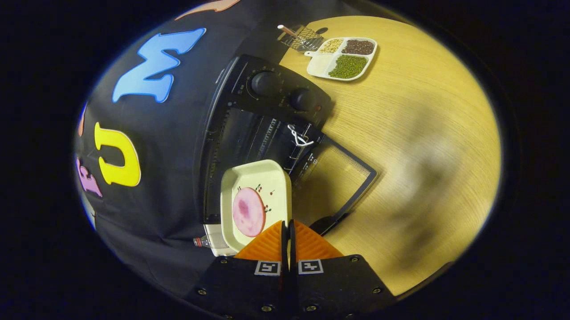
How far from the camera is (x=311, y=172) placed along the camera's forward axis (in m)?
0.240

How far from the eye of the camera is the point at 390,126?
0.152 metres

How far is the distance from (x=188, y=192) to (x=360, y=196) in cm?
71.8

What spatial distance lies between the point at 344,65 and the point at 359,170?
225mm

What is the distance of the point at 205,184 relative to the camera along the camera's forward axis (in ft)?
0.670

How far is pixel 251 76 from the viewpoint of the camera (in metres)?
0.137

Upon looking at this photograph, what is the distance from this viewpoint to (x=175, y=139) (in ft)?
1.343

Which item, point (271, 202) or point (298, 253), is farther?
point (271, 202)

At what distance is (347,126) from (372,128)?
44mm

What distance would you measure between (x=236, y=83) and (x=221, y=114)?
0.046 m

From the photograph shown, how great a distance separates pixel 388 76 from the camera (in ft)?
0.463

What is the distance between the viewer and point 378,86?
15.9 cm

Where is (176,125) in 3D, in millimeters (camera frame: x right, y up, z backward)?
(-395, 158, -387)

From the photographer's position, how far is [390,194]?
0.145m

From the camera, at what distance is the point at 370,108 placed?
17.6 cm

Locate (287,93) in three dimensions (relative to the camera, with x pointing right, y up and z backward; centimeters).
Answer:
(0.2, 10.9, -17.5)

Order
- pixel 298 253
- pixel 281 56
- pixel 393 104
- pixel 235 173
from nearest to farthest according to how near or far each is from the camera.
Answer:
pixel 298 253, pixel 393 104, pixel 235 173, pixel 281 56

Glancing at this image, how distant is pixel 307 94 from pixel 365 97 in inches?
3.87

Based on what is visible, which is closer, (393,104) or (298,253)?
(298,253)

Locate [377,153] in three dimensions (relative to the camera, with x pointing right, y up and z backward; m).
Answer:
(0.126, 0.016, -0.167)

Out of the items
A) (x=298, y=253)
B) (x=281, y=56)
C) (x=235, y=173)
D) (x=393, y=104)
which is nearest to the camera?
(x=298, y=253)

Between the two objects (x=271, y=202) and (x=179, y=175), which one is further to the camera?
(x=179, y=175)

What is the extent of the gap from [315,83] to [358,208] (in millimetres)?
294
